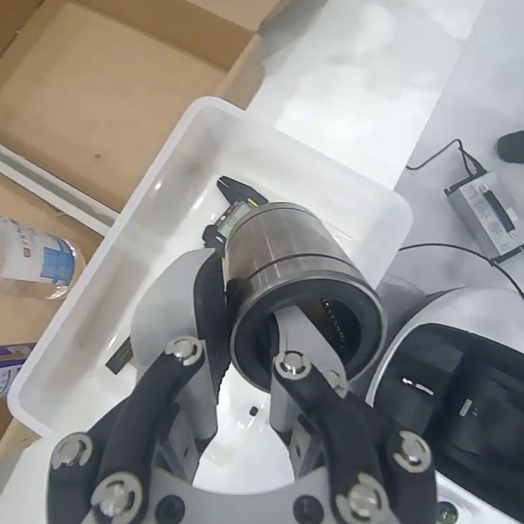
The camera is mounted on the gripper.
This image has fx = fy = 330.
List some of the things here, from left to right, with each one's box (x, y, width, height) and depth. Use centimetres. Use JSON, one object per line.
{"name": "white plastic bin", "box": [8, 97, 404, 341], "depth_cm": 31.6}
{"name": "black digital caliper", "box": [105, 176, 163, 198], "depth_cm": 33.7}

